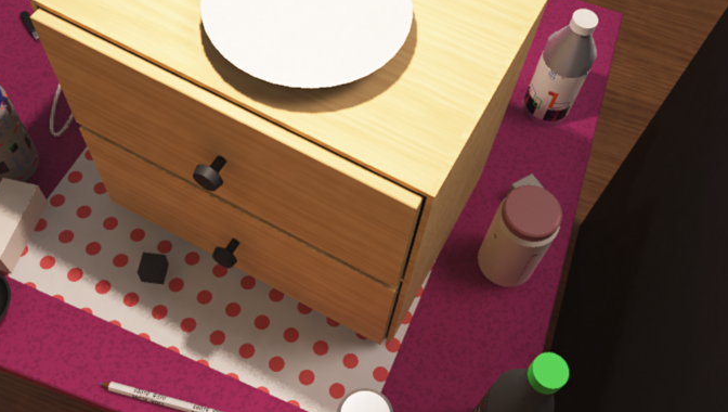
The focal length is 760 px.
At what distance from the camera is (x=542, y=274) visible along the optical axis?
3.037ft

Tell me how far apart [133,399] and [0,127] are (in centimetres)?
33.1

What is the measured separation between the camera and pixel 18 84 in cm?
100.9

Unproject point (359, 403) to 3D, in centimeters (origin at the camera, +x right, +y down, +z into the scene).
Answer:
(-0.4, 18.0, 70.1)

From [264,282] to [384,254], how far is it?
255mm

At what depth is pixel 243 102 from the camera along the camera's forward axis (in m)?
0.610

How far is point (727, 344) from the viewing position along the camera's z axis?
0.708 m

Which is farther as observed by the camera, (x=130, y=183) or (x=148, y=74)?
(x=130, y=183)

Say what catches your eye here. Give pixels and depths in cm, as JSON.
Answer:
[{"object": "jar", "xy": [519, 235], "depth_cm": 80.6}, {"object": "plate", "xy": [306, 9], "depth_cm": 65.7}, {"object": "block", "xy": [5, 226], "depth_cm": 86.4}]

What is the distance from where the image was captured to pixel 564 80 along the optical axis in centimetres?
94.5

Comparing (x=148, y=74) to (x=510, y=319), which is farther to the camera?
(x=510, y=319)

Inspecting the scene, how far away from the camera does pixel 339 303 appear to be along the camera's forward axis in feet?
2.690

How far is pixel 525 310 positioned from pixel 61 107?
25.31 inches

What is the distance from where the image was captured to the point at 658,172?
1.165m

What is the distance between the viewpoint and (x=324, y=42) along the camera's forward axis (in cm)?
64.0

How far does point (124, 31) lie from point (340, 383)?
435mm

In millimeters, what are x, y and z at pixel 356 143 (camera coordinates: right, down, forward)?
(-5, -49, 598)
